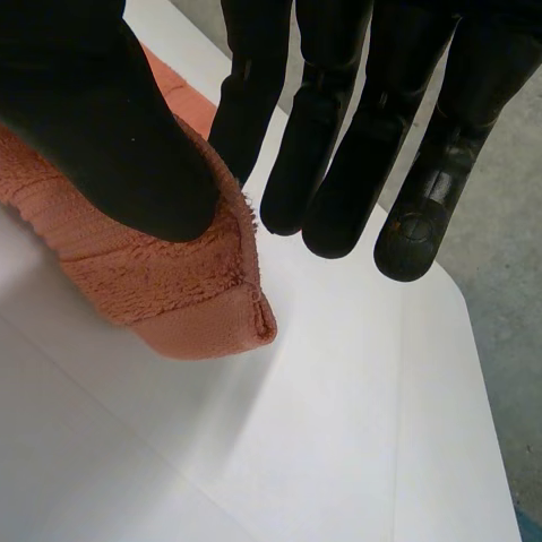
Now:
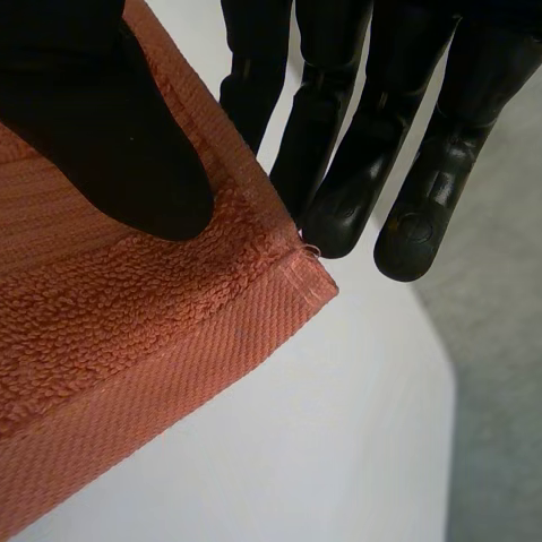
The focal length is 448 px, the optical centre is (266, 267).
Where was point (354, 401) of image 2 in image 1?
[380, 308]
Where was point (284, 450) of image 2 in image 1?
[338, 342]
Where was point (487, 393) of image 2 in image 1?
[494, 297]
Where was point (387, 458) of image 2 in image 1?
[421, 349]
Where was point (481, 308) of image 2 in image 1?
[465, 223]
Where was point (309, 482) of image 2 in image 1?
[364, 364]
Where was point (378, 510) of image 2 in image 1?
[426, 385]
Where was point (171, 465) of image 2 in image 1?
[260, 351]
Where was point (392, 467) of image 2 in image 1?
[427, 356]
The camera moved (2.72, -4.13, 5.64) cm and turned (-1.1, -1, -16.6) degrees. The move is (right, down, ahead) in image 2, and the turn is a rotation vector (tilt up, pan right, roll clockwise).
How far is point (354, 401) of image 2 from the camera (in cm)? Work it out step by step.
In image 1: (380, 308)
Lens distortion: small
With the camera's turn undone = (380, 308) rotated by (1.1, 1, 16.6) degrees = (373, 332)
Parallax in y = 332 - 401 = -69 px
Pixels from centre = 332 - 267 = 65 px
Depth = (focal length * move down - pixels from centre * move ahead) / parallax = (448 * (-4.13) - 65 * 5.64) / (-69) = (-1850.24 - 366.6) / (-69) = -2216.84 / (-69) = 32.1 cm
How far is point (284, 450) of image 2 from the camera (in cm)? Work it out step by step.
In image 1: (338, 342)
Lens distortion: small
With the camera's turn undone = (338, 342) rotated by (1.1, 1, 16.6) degrees = (322, 352)
Parallax in y = 352 - 450 = -98 px
Pixels from centre = 352 - 267 = 85 px
Depth = (focal length * move down - pixels from centre * move ahead) / parallax = (448 * (-4.13) - 85 * 5.64) / (-98) = (-1850.24 - 479.4) / (-98) = -2329.64 / (-98) = 23.8 cm
